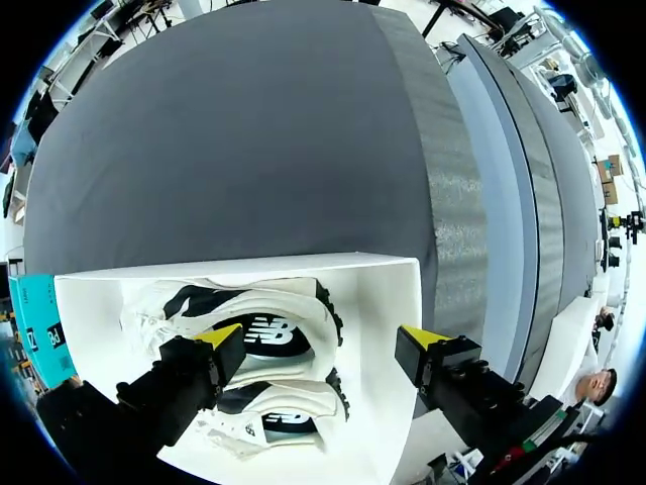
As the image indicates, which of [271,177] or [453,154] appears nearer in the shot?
[271,177]

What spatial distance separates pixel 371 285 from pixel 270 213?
14.3 centimetres

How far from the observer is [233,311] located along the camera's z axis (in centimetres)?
16.2

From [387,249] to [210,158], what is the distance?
264 mm

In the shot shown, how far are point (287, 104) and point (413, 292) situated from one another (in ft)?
0.94

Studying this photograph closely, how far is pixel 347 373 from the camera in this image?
255mm

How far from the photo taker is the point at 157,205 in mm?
234

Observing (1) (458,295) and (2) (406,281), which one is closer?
(2) (406,281)

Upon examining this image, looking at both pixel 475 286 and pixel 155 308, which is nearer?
pixel 155 308

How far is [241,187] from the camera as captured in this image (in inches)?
9.70

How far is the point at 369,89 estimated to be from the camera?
10.35 inches

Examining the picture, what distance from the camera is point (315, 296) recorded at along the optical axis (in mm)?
231

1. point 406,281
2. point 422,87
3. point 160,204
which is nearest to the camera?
point 406,281

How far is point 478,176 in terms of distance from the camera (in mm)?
282

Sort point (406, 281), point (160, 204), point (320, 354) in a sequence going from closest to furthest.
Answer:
point (406, 281) < point (320, 354) < point (160, 204)

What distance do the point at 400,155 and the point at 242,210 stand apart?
0.22 metres

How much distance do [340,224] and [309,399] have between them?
203mm

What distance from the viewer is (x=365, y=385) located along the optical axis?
24.1 cm

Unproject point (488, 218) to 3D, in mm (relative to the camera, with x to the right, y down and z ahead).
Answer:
(287, -50, 283)

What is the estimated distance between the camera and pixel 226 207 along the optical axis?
0.24 meters

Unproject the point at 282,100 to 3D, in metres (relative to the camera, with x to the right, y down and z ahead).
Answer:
(-0.057, -0.212, 0.251)

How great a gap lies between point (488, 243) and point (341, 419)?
13.49 inches

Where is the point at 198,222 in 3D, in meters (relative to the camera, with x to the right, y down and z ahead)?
(-0.158, -0.032, 0.241)
